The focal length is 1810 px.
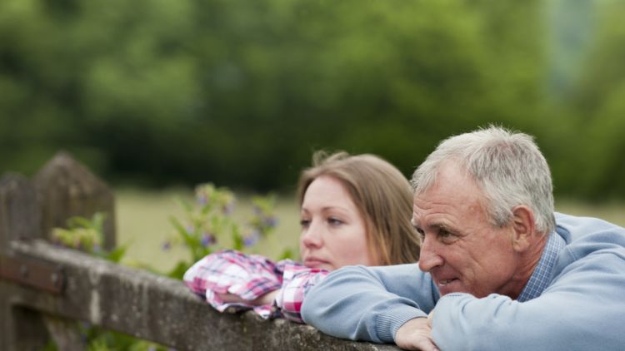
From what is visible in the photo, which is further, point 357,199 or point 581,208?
point 581,208

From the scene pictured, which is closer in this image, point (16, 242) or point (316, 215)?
point (316, 215)

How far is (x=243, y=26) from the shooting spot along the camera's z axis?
164ft

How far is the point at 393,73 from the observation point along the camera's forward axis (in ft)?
173

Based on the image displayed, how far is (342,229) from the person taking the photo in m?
6.38

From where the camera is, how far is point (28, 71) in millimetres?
45828

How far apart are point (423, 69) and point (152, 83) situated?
11731 millimetres

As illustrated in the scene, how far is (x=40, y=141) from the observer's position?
45075 mm

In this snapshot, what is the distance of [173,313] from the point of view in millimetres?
6317

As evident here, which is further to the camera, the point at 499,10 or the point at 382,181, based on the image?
the point at 499,10

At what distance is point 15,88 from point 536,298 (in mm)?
42161

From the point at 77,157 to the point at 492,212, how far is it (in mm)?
41737

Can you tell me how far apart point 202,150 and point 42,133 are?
491 centimetres

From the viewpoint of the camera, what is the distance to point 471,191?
4200 mm

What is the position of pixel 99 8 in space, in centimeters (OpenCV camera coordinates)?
(-552, -433, 4689)

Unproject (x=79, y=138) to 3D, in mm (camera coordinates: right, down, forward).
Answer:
(-5980, -952, 46440)

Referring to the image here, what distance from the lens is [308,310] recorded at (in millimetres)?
4844

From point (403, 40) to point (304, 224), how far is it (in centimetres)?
4619

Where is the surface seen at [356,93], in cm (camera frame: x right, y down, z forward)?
(127, -238, 5240)

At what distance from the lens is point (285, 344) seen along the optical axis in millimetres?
5220

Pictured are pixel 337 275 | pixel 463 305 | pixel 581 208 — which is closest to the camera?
pixel 463 305

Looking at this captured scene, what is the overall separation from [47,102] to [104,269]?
3953 centimetres

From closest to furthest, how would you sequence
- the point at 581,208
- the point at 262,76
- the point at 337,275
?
the point at 337,275, the point at 581,208, the point at 262,76
